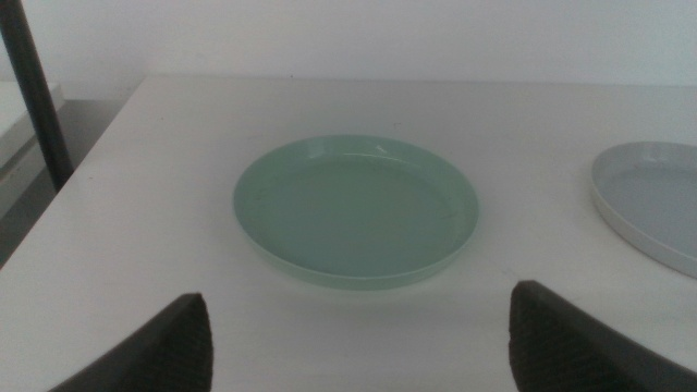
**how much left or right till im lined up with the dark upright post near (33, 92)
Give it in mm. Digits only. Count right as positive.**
-235

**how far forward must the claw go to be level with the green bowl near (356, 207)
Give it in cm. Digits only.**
25.2

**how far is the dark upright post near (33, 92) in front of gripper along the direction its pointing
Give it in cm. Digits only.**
27.0

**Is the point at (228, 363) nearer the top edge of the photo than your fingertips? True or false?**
False

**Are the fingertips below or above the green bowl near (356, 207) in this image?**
Below

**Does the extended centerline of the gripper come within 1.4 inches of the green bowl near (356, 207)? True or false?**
False

